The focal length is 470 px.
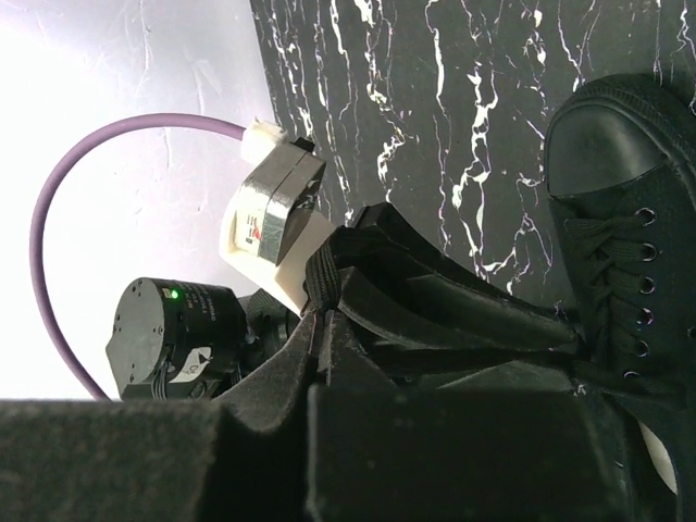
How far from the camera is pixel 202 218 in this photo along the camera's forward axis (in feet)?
2.256

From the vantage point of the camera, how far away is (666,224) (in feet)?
0.714

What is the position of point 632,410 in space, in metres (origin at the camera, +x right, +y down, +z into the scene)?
(0.144, 0.075, 0.235)

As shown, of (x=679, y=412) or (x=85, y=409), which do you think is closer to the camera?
(x=85, y=409)

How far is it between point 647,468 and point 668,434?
4.9 cm

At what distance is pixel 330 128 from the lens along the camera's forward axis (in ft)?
1.780

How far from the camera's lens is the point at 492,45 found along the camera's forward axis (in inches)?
12.52

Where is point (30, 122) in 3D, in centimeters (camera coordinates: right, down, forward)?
(-38.1, -16.7, 56.3)

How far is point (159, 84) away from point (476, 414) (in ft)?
2.259

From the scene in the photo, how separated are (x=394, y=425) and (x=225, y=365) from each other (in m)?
0.244

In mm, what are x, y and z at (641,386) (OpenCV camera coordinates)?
(146, 62, 231)

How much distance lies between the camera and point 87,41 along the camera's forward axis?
1.883 feet

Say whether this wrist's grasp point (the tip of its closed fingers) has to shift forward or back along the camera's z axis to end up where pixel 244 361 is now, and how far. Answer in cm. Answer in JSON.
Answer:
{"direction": "forward", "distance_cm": 11.9}

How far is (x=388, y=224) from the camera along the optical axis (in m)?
0.247

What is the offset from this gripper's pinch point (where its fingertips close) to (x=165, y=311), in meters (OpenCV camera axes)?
(-0.081, 0.006, 0.081)

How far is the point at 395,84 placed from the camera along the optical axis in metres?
0.417

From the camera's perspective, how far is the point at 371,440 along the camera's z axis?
31 millimetres

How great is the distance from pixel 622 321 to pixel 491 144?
0.534ft

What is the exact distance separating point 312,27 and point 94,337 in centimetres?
49.5

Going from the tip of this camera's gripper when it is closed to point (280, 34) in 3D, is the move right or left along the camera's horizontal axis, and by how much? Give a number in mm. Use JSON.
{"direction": "left", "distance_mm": 75}

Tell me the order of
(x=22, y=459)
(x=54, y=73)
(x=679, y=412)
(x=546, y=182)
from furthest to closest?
1. (x=54, y=73)
2. (x=546, y=182)
3. (x=679, y=412)
4. (x=22, y=459)

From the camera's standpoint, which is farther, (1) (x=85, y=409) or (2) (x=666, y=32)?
(2) (x=666, y=32)

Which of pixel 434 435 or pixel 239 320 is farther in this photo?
pixel 239 320

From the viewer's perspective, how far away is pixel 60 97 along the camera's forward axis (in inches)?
22.54

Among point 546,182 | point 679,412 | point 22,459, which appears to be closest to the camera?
point 22,459

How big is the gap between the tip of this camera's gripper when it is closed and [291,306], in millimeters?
85

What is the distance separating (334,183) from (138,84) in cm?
29.1
